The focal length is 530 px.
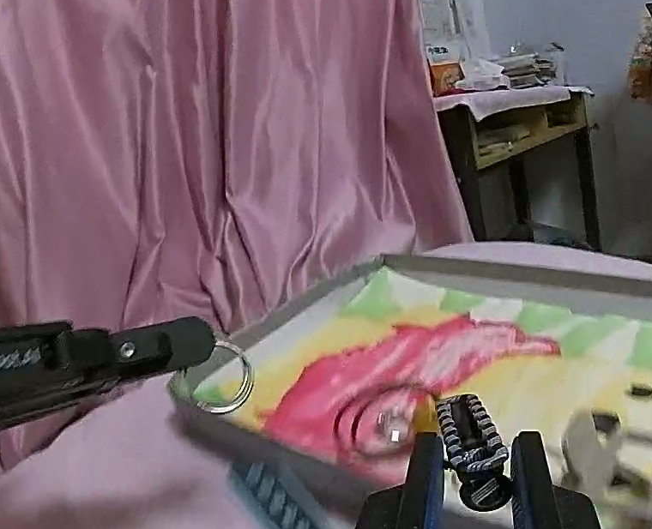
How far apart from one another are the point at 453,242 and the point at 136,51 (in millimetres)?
680

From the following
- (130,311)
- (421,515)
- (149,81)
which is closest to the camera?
(421,515)

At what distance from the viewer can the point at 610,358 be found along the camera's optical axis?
0.305 m

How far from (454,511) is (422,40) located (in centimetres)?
103.6

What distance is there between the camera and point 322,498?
25.1 centimetres

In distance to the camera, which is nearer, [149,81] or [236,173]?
[149,81]

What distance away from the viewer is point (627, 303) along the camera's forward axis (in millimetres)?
347

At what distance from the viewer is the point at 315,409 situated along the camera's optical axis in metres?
0.332

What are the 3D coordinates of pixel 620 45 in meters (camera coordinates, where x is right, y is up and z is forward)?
(1.054, 0.877, 1.657)

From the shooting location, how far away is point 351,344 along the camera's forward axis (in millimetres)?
404

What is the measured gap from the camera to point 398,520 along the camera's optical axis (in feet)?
0.271

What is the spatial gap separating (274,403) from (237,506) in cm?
9.6

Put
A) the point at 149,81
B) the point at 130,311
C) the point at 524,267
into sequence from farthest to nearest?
the point at 149,81 → the point at 130,311 → the point at 524,267

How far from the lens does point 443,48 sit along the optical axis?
5.383 ft

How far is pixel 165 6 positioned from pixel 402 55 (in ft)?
1.616

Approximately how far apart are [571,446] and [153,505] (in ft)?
0.742

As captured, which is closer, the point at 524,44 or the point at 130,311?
the point at 130,311

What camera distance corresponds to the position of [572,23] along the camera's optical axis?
1.756m

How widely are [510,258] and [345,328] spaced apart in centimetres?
21.7

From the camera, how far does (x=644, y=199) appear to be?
1.776 metres

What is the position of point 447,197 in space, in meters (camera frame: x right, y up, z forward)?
(0.232, 0.132, 1.003)

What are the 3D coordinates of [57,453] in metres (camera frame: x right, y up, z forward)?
(-0.211, -0.131, 0.344)

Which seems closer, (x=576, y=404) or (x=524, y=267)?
(x=576, y=404)
